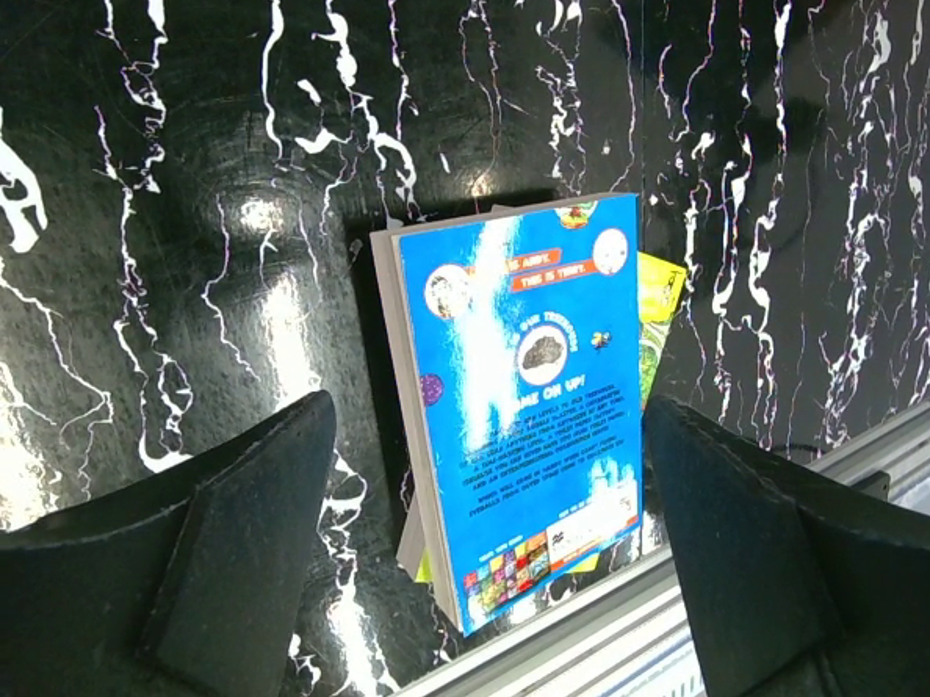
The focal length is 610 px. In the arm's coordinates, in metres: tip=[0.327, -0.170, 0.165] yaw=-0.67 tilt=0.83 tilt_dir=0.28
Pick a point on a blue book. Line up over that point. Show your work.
Blue book: pixel (512, 314)
Going straight down, the gripper lands at: (313, 306)
Error right in the image ≈ 0.077 m
Error up in the image ≈ -0.003 m
Image right, in the arm's axes = (cos(yaw), sin(yaw)) = (cos(-0.67), sin(-0.67)) = (0.784, -0.621)
Image up, in the arm's axes = (-sin(yaw), cos(yaw)) = (0.621, 0.784)
Move = error right * image right + error up * image up = 0.077 * (0.784, -0.621) + (-0.003) * (0.621, 0.784) = (0.059, -0.050) m
Goal = tip + move = (0.327, -0.170) + (0.059, -0.050) = (0.386, -0.220) m
Length of the move = sqrt(0.059^2 + (-0.050)^2) = 0.077 m
Lined up to begin with (within 0.02 m)? 0.077 >= 0.02, so no
